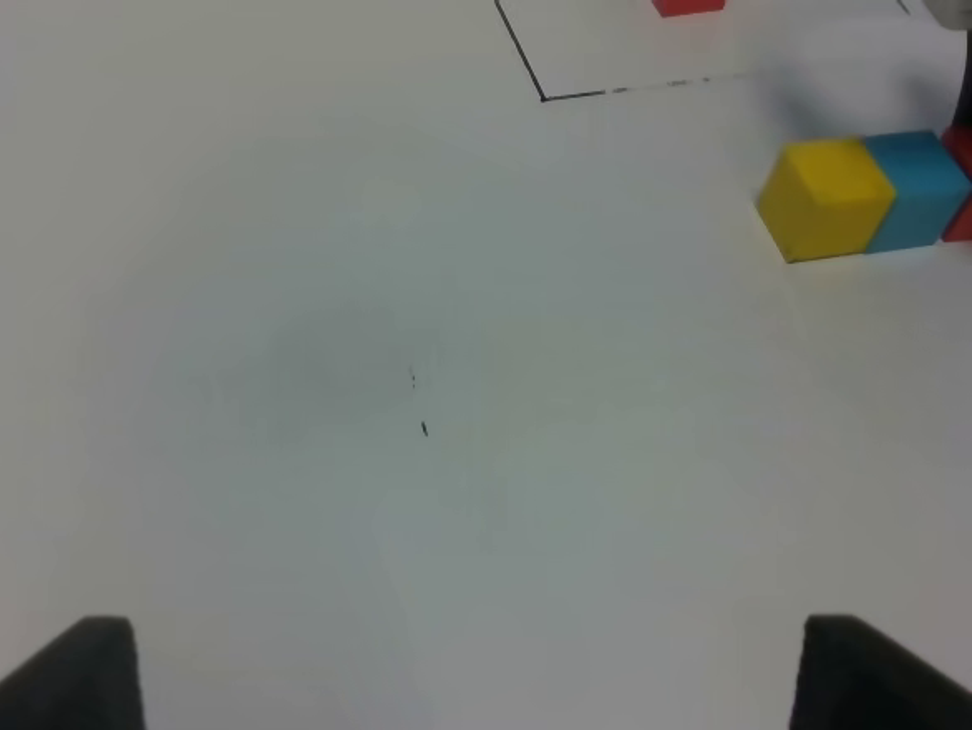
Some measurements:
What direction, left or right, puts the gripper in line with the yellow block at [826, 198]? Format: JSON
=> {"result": "right"}
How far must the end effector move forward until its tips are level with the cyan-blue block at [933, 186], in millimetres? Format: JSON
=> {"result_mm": 350}
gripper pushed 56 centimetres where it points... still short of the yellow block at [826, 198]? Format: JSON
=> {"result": false}
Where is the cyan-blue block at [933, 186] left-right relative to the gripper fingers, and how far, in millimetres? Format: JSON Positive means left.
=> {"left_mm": -213}
